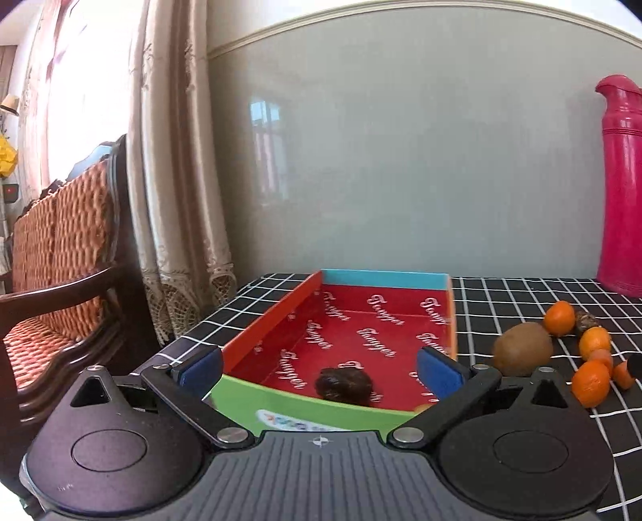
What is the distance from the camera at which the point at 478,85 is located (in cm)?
40.7

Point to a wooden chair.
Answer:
(60, 260)

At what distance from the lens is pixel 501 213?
46.8cm

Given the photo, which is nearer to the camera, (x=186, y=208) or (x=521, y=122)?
(x=521, y=122)

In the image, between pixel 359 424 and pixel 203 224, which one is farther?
pixel 203 224

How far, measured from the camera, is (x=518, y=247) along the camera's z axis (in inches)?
18.57

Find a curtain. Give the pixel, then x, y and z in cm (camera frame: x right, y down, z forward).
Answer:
(181, 200), at (-29.6, -15.9, 57.1)

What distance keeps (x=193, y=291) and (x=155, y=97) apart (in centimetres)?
42.9

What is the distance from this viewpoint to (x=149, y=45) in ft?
1.379

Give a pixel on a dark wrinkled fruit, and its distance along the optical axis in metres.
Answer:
(345, 385), 0.211 metres

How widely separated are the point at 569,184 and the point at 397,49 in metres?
0.413

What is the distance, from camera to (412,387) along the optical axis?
0.246 m

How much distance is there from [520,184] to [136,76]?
2.674 feet

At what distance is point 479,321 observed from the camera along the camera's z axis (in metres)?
0.345

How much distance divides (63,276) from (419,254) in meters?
1.041

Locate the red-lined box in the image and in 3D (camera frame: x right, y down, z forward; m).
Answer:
(361, 332), at (0.048, 0.066, 0.351)

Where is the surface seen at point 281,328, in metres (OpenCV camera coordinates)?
(-0.042, 0.054, 0.310)

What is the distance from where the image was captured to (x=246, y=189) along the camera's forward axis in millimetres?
636

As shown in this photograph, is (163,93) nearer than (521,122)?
No

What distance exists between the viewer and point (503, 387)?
0.079 meters

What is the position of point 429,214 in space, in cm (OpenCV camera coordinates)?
(19.9, -11.4, 51.8)
